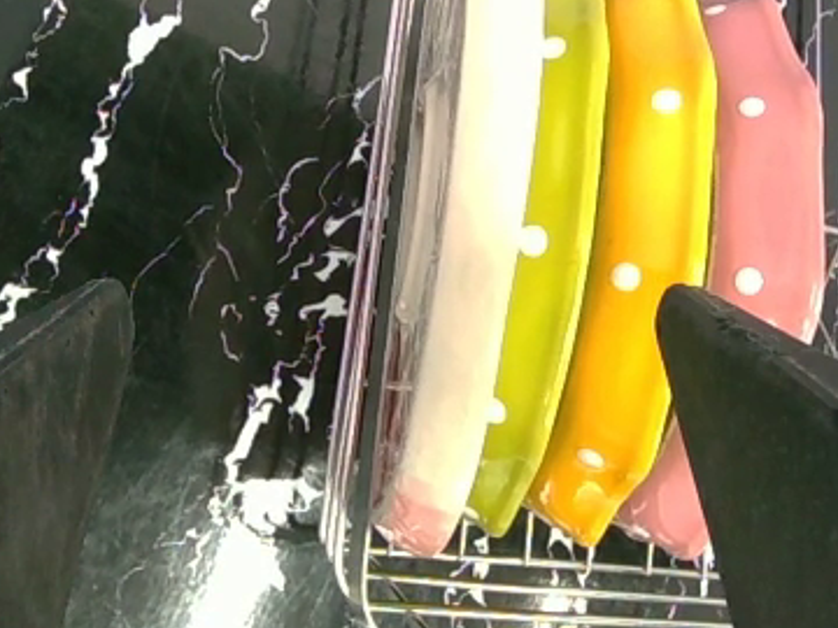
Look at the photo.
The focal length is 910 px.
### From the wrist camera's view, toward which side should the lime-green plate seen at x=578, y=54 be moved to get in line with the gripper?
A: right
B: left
B: left

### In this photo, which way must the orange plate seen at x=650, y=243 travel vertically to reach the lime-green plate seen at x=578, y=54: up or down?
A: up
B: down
A: up

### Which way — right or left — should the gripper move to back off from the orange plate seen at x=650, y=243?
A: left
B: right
A: left

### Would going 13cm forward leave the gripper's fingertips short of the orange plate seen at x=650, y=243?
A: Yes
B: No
B: No

